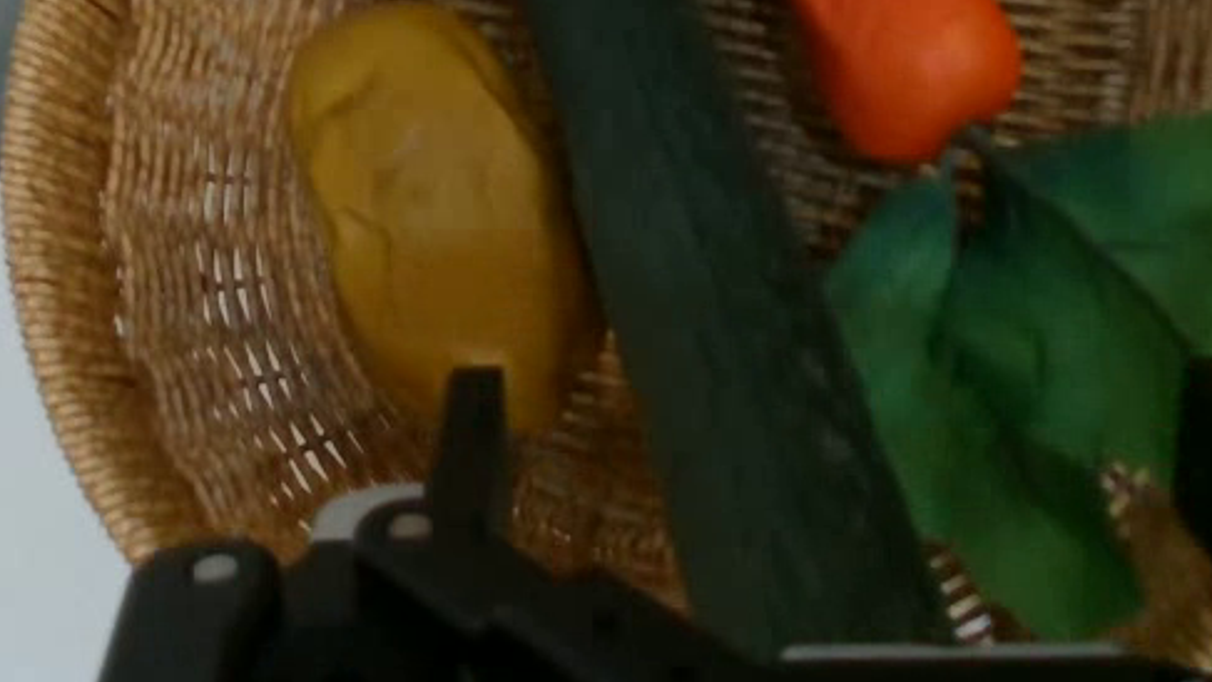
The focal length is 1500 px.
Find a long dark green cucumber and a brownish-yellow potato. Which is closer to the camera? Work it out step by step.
Long dark green cucumber: pixel (797, 548), depth ≈ 22.3 cm
Brownish-yellow potato: pixel (421, 155), depth ≈ 29.8 cm
Comparison: 22.3 < 29.8
Closer: long dark green cucumber
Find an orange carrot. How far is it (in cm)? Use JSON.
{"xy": [914, 43], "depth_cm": 29.8}
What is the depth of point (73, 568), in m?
0.378
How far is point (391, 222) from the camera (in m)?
0.295
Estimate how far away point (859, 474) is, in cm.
22.8
